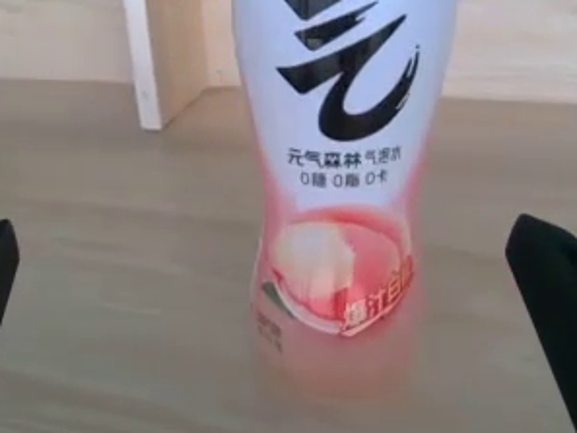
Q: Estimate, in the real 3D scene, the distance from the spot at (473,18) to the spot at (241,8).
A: Roughly 335 millimeters.
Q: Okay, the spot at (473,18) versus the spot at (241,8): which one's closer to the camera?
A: The spot at (241,8).
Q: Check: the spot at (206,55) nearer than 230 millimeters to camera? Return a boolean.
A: False
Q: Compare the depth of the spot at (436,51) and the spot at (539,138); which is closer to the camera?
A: The spot at (436,51).
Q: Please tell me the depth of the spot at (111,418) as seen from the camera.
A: Roughly 249 millimeters.
